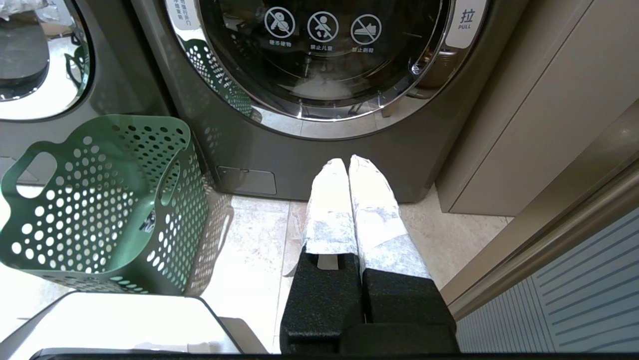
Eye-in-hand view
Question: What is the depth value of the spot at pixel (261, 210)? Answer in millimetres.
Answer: About 989 millimetres.

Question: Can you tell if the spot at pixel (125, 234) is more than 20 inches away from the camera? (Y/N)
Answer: Y

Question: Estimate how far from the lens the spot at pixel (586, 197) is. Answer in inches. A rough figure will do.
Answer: 12 inches from the camera.

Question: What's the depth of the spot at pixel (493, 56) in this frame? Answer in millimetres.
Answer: That's 601 millimetres.

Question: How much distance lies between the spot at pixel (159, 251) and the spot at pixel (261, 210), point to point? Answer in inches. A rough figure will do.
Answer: That's roughly 15 inches.

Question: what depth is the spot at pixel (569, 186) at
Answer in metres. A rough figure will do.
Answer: I'd say 0.34 metres.

